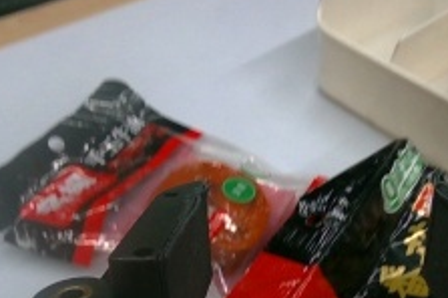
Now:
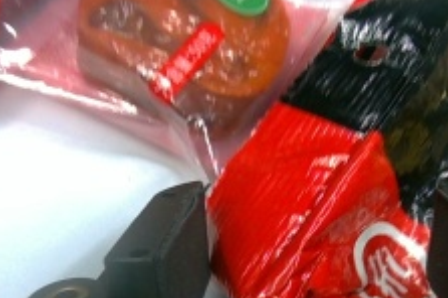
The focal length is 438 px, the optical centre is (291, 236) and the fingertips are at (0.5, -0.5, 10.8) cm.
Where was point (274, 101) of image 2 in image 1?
[260, 251]
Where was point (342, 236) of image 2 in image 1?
out of view
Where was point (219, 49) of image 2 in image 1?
[227, 224]
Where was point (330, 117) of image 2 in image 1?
[291, 258]
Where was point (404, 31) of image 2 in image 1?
[335, 204]
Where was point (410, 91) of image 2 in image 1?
[338, 239]
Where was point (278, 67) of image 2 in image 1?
[262, 231]
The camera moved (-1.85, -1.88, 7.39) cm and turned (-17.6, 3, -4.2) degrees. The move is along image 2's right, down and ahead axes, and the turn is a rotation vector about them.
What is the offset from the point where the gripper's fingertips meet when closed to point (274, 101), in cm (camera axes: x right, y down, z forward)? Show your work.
Match in image 1: (260, 251)
Lens distortion: small
With the camera's turn undone = (260, 251) rotated by (17.6, -3, 4.2) degrees = (239, 110)
Parallax in x = 239 - 274 = -35 px
Pixels from centre = 239 - 291 = -52 px
Depth = (focal length × move right - pixels from centre × move ahead) / parallax = (438 × (-1.85) - (-52) × 7.39) / (-35) = (-810.3 - (-384.28)) / (-35) = -426.02 / (-35) = 12.2 cm
Right of the camera = (x - centre x) × depth / focal length = (274 - 291) × 12.2 / 438 = -0.5 cm
Down from the camera = (y - centre y) × depth / focal length = (101 - 236) × 12.2 / 438 = -3.8 cm
Offset = (right, down, depth) - fingertips = (-0.5, -3.8, 12.2) - (0.5, -0.5, 10.8) = (-1.0, -3.3, 1.4) cm
Between the fingers? no
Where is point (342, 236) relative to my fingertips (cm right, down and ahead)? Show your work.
Match in image 1: out of view, so can't triangulate
Depth by eye ≈ 10.4 cm
Right of the camera = (x - centre x) × depth / focal length = (342 - 291) × 10.4 / 438 = 1.2 cm
Down from the camera = (y - centre y) × depth / focal length = (236 - 236) × 10.4 / 438 = 0.0 cm
Offset = (right, down, depth) - fingertips = (1.2, 0.0, 10.4) - (0.5, -0.5, 10.8) = (0.7, 0.5, -0.4) cm
Between the fingers? yes
